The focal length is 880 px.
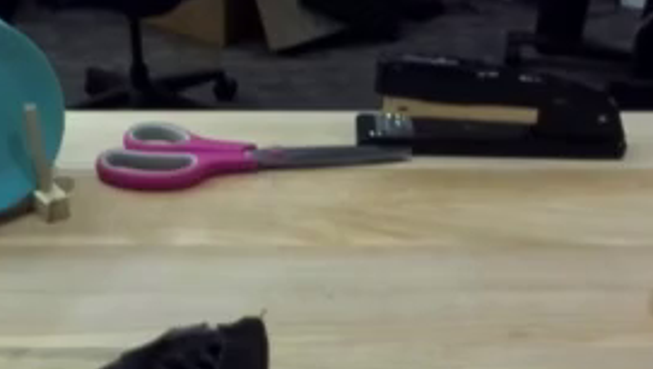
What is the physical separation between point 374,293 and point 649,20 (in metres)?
1.19

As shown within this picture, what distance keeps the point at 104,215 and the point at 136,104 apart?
1.86 metres

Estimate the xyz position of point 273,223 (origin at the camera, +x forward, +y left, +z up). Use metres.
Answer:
(0.534, 0.032, -0.024)

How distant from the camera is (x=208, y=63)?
2.91 meters

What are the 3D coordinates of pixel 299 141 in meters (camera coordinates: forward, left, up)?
(0.628, 0.019, 0.030)

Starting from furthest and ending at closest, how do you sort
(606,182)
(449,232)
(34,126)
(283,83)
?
1. (283,83)
2. (606,182)
3. (449,232)
4. (34,126)

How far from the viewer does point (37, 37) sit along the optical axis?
3.03 meters

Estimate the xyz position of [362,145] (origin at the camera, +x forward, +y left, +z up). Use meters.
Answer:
(0.612, -0.024, 0.026)

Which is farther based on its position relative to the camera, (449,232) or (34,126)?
(449,232)

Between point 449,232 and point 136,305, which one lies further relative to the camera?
point 449,232

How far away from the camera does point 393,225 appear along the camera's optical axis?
0.54 meters

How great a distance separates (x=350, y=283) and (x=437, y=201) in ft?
0.35

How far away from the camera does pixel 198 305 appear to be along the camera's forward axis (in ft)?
1.52

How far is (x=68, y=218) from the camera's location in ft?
1.74

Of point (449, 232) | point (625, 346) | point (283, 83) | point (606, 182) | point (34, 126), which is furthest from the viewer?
point (283, 83)

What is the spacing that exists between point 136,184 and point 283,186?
9.4cm

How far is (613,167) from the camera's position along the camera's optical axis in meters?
0.61

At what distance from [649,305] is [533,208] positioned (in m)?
0.10

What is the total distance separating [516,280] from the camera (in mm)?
496

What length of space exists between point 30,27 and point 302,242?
2.85 meters

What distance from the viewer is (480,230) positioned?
1.766 ft

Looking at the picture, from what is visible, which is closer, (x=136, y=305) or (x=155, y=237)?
(x=136, y=305)

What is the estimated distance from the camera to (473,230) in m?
0.54
